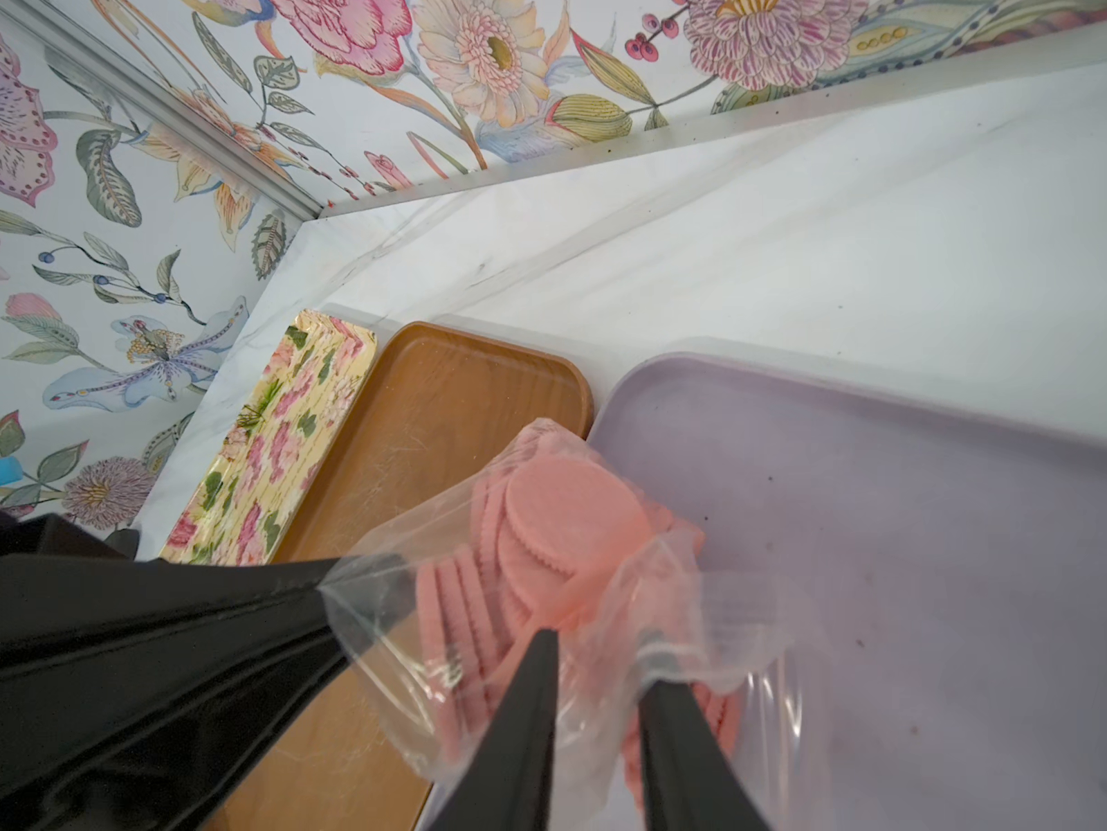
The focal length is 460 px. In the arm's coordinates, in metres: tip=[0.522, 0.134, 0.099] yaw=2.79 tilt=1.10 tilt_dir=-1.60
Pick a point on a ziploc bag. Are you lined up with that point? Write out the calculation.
Ziploc bag: at (655, 630)
Where the gripper would land if it went straight down: (599, 663)
Offset right in the image ≈ 0.015 m
Offset up in the image ≈ 0.005 m
Image right, in the arm's axes = (cos(yaw), sin(yaw)) = (cos(2.79), sin(2.79)) = (-0.939, 0.344)
Image up, in the arm's axes = (-sin(yaw), cos(yaw)) = (-0.344, -0.939)
Move = offset right * image right + offset up * image up = 0.015 * (-0.939, 0.344) + 0.005 * (-0.344, -0.939) = (-0.016, 0.000) m
Goal = tip + move = (0.522, 0.134) + (-0.016, 0.000) = (0.506, 0.134) m
Distance to move = sqrt((-0.016)^2 + 0.000^2) = 0.016 m
Lined up (within 0.02 m)? 0.016 < 0.02, so yes
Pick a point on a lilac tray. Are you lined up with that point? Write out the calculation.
Lilac tray: at (1038, 581)
Where the gripper would land if it went straight down: (599, 663)
Offset right in the image ≈ 0.088 m
Offset up in the image ≈ 0.019 m
Image right, in the arm's axes = (cos(yaw), sin(yaw)) = (cos(2.79), sin(2.79)) = (-0.939, 0.344)
Image up, in the arm's axes = (-sin(yaw), cos(yaw)) = (-0.344, -0.939)
Move = offset right * image right + offset up * image up = 0.088 * (-0.939, 0.344) + 0.019 * (-0.344, -0.939) = (-0.089, 0.012) m
Goal = tip + move = (0.522, 0.134) + (-0.089, 0.012) = (0.433, 0.146) m
Distance to move = sqrt((-0.089)^2 + 0.012^2) = 0.090 m
Lined up (within 0.02 m)? 0.090 >= 0.02, so no
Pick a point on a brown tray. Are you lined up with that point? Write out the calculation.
Brown tray: at (452, 390)
Where the gripper would land if it went straight down: (599, 663)
Offset right in the image ≈ -0.160 m
Offset up in the image ≈ 0.153 m
Image right, in the arm's axes = (cos(yaw), sin(yaw)) = (cos(2.79), sin(2.79)) = (-0.939, 0.344)
Image up, in the arm's axes = (-sin(yaw), cos(yaw)) = (-0.344, -0.939)
Move = offset right * image right + offset up * image up = -0.160 * (-0.939, 0.344) + 0.153 * (-0.344, -0.939) = (0.098, -0.199) m
Goal = tip + move = (0.522, 0.134) + (0.098, -0.199) = (0.620, -0.065) m
Distance to move = sqrt(0.098^2 + (-0.199)^2) = 0.222 m
Lined up (within 0.02 m)? 0.222 >= 0.02, so no
